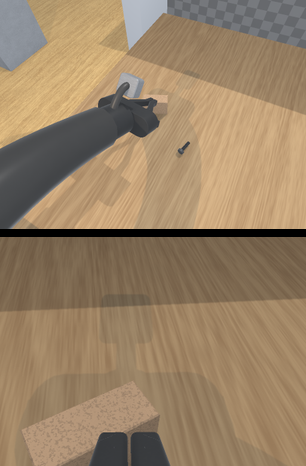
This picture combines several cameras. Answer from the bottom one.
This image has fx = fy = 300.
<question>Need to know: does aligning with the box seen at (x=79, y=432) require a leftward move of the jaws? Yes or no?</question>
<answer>Yes</answer>
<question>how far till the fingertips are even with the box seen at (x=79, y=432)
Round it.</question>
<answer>Something like 4 cm.</answer>
